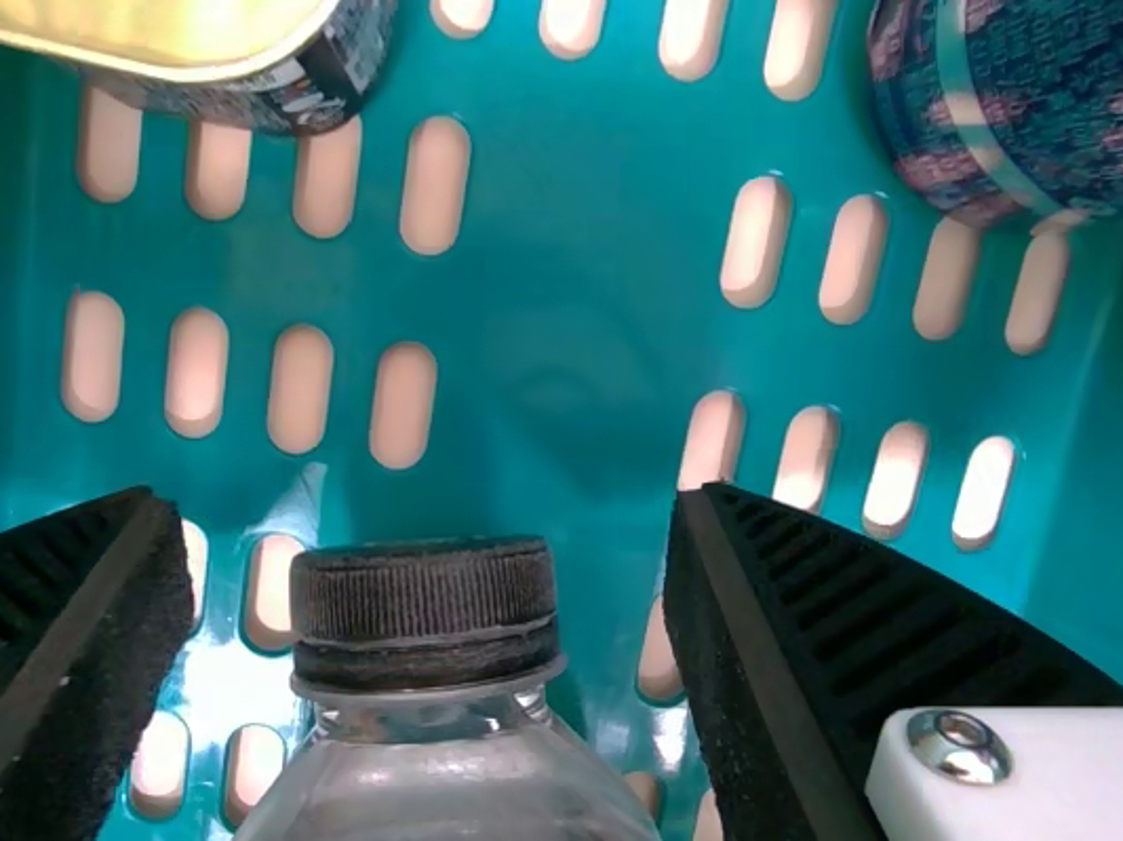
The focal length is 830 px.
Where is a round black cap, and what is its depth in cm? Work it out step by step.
Position in the image: (435, 612)
Endpoints: (294, 624), (555, 606)
Span in pixels = √((555 − 294)² + (624 − 606)²) = 262 px
True span ≈ 3.6 cm
Depth = focal length × true span / span in pixels = 830 × 3.6 / 262 = 11.4 cm
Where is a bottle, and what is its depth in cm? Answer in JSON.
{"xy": [439, 818], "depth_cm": 10.1}
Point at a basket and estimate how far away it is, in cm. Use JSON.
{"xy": [60, 317], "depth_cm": 13.5}
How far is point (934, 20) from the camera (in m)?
0.114
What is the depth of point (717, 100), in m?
0.137
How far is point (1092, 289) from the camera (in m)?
0.146
